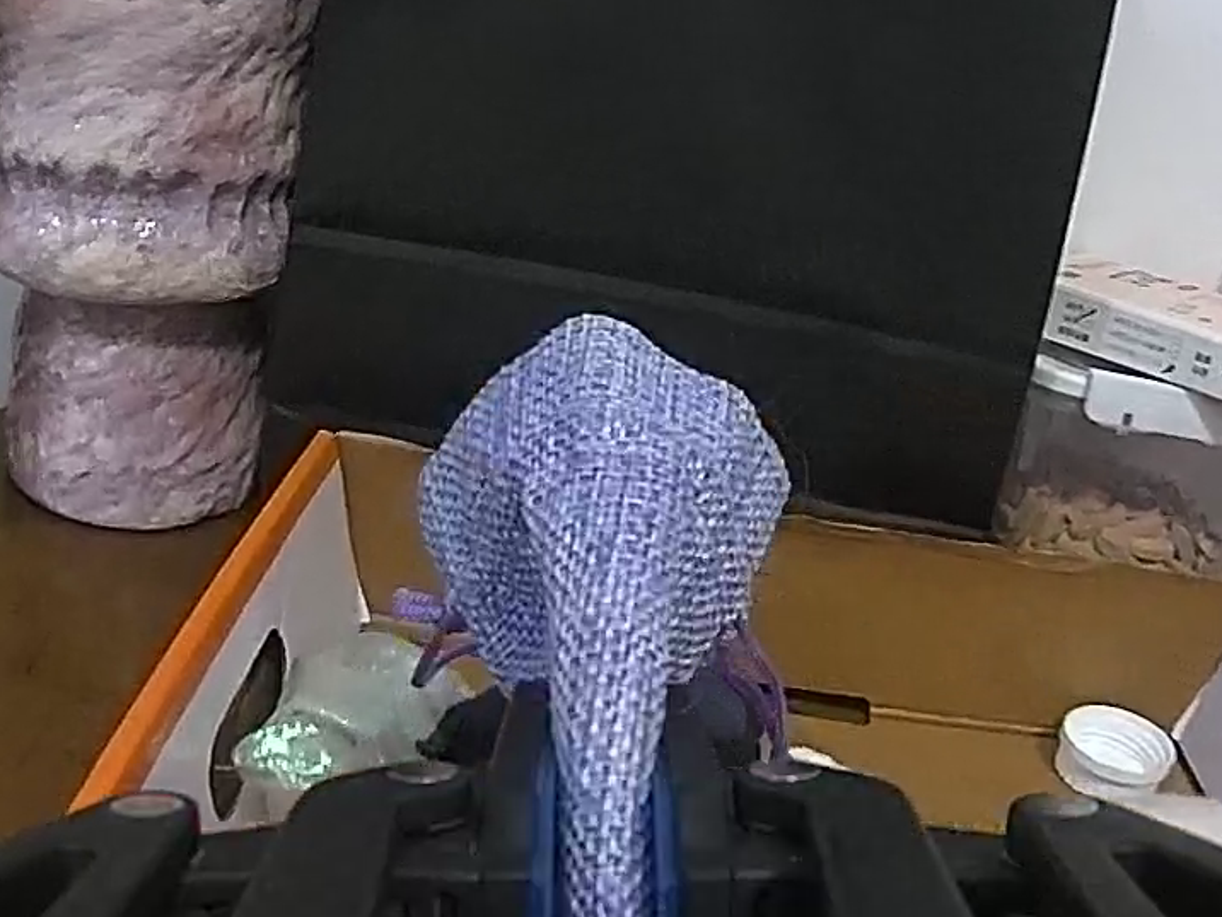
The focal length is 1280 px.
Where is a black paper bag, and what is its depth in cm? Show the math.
Position in the image: (715, 69)
Endpoints: (319, 19), (1084, 153)
Size in pixels = sqrt((1084 - 319)^2 + (153 - 19)^2) = 777 px
Real size ≈ 25.0 cm
Distance = focal length * real size / size in pixels = 1280 * 25.0 / 777 = 41.2 cm
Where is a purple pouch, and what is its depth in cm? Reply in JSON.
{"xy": [605, 530], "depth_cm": 14.4}
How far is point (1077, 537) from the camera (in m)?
0.443
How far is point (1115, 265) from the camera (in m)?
0.502
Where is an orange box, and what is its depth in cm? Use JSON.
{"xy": [203, 649], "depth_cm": 27.4}
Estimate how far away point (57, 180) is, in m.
0.394
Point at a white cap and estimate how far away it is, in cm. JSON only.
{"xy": [1117, 743], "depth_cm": 39.5}
